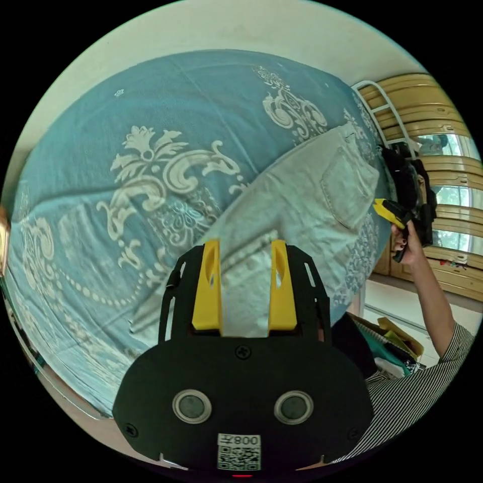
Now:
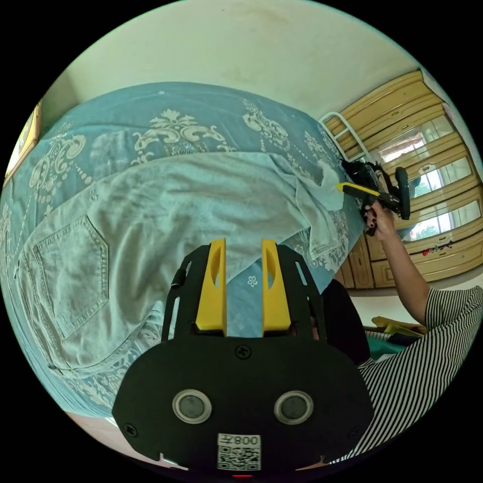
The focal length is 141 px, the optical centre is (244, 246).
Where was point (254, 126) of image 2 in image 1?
[282, 118]
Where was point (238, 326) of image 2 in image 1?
hidden
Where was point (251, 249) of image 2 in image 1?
hidden
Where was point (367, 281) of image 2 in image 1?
[383, 267]
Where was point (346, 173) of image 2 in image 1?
[386, 165]
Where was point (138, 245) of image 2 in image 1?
hidden
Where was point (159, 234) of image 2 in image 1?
hidden
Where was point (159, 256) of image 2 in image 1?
hidden
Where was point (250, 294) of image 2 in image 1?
hidden
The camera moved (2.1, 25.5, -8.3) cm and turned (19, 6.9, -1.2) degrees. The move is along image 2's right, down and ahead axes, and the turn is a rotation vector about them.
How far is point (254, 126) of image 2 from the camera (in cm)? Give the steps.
Match in image 1: (282, 118)
Lens distortion: too large to triangulate
Depth ≈ 41.9 cm
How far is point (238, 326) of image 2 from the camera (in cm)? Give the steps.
Match in image 1: hidden, so can't triangulate
Depth ≈ 25.3 cm
